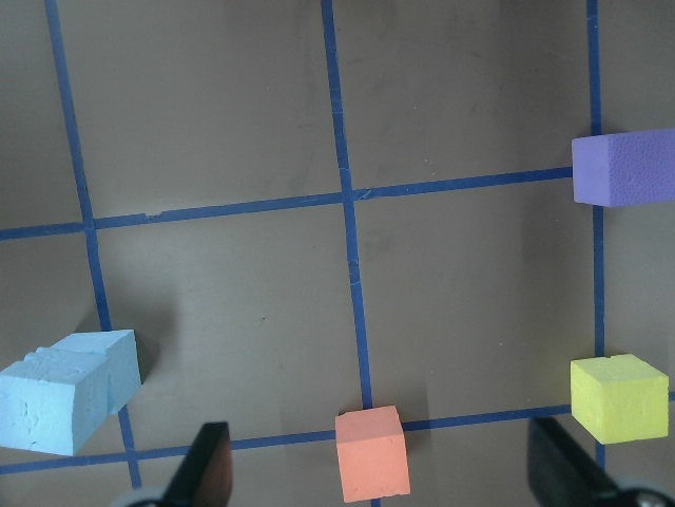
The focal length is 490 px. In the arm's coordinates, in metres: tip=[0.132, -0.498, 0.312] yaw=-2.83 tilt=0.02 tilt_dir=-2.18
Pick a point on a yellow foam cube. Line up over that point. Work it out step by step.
Yellow foam cube: at (617, 397)
Spot straight below the gripper: (347, 281)
Gap right in the image ≈ 0.235 m
Gap up in the image ≈ -0.102 m
Image right, in the arm's axes = (cos(yaw), sin(yaw)) = (cos(-2.83), sin(-2.83)) = (-0.952, -0.307)
Image up, in the arm's axes = (-sin(yaw), cos(yaw)) = (0.307, -0.952)
Move = gap right * image right + gap up * image up = 0.235 * (-0.952, -0.307) + (-0.102) * (0.307, -0.952) = (-0.255, 0.025) m
New position = tip + move = (0.132, -0.498) + (-0.255, 0.025) = (-0.123, -0.473) m
Length of the move = sqrt((-0.255)^2 + 0.025^2) = 0.256 m
Already lined up (within 0.02 m)? 0.256 >= 0.02, so no
